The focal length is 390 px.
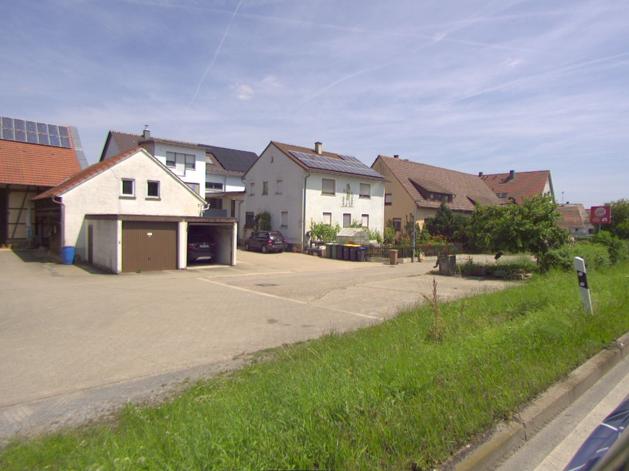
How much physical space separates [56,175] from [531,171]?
70242 millimetres

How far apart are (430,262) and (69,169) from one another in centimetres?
2851

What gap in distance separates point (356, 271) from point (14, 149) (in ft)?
93.4

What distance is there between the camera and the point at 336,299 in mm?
11610

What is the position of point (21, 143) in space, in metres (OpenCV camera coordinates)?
(-23.83, -7.25, 30.72)

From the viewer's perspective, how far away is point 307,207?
104 ft

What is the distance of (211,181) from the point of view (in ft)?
128

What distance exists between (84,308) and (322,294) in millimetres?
6746

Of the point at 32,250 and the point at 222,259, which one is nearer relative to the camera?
the point at 222,259

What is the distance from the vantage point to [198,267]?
64.1 ft

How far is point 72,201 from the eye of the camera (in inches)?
802

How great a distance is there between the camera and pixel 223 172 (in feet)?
130

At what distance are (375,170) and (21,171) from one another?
29.6m

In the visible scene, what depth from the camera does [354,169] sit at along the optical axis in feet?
118

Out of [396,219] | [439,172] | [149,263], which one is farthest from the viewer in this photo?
[439,172]

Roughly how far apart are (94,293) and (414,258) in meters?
20.3

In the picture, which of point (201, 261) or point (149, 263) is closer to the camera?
point (149, 263)

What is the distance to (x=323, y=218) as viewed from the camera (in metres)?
33.1

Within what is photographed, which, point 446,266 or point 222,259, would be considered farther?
point 222,259

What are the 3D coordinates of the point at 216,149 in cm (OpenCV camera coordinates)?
(-1109, -933, 4337)

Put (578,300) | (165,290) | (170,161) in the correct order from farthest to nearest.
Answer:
1. (170,161)
2. (165,290)
3. (578,300)

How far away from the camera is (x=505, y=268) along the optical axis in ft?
61.1

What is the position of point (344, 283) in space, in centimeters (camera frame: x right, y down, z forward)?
(118, 184, 1564)
